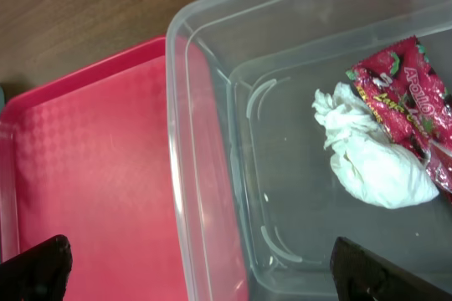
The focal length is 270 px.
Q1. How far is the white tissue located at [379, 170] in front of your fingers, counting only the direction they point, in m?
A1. 0.068 m ahead.

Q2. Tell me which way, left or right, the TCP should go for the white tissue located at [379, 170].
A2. The answer is right.

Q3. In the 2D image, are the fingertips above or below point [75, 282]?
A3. In the 2D image, the fingertips are above point [75, 282].

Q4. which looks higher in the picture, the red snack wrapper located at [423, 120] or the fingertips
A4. In the picture, the red snack wrapper located at [423, 120] appears higher than the fingertips.

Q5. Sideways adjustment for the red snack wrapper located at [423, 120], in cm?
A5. It comes to 14.4 cm to the right.

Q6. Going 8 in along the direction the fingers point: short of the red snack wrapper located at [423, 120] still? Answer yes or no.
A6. No

